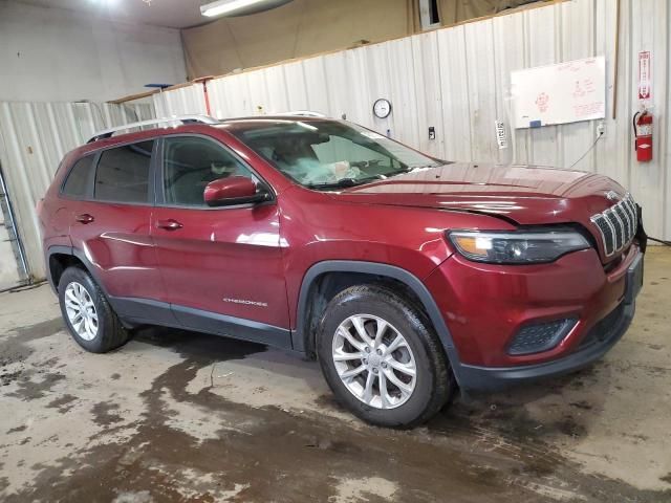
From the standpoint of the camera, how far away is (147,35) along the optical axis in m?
9.72

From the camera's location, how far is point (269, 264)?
2.74 m

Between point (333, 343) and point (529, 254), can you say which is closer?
point (529, 254)

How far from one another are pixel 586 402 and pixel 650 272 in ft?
7.91

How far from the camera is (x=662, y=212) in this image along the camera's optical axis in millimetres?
5254

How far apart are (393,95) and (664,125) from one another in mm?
2844

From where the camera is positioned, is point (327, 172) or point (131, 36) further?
point (131, 36)

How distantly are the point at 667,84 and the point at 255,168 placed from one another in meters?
4.28

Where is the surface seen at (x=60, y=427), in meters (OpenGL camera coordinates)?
(-1.58, -1.01, -3.04)

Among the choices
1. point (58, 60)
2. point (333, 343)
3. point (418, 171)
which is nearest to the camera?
point (333, 343)

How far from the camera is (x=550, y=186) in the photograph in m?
2.45

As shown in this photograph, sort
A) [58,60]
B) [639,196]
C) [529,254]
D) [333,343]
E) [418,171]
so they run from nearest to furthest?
[529,254], [333,343], [418,171], [639,196], [58,60]

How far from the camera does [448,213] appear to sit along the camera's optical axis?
2.20 meters

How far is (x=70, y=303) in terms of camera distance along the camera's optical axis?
419 centimetres

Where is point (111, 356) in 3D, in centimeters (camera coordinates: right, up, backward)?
(-173, -81, -407)

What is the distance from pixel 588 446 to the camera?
231 centimetres

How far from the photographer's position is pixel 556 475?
2.15 metres

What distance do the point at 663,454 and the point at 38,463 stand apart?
292cm

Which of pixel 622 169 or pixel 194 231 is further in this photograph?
pixel 622 169

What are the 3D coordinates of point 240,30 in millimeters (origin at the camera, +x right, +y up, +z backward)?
(-1788, 4160, -9961)

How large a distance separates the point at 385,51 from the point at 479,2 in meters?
2.33

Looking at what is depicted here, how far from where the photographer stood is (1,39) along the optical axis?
7496 millimetres

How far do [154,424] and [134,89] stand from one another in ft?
26.0
